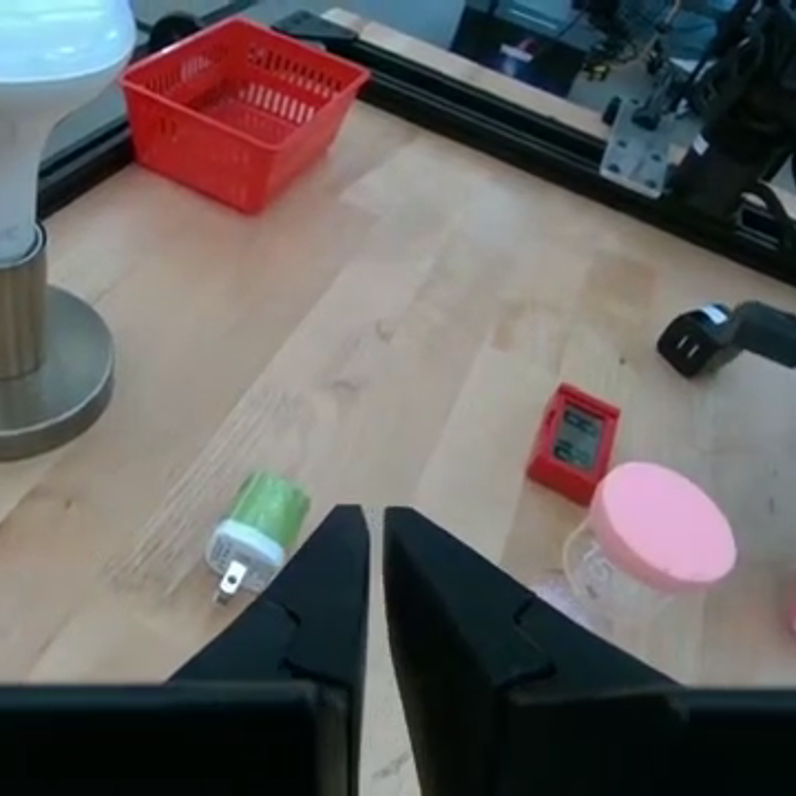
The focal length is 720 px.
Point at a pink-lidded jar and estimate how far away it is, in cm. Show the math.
Pixel: (651, 551)
Endpoints: (567, 578), (711, 500)
Apparent size = √((711 - 567)² + (578 - 500)²) = 164 px
Physical size ≈ 5.2 cm
Depth = focal length × physical size / apparent size = 720 × 5.2 / 164 = 22.8 cm
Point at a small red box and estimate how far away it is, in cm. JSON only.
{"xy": [569, 465], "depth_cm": 34.5}
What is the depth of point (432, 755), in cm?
8.0
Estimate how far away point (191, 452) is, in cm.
32.0
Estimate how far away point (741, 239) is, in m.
0.543
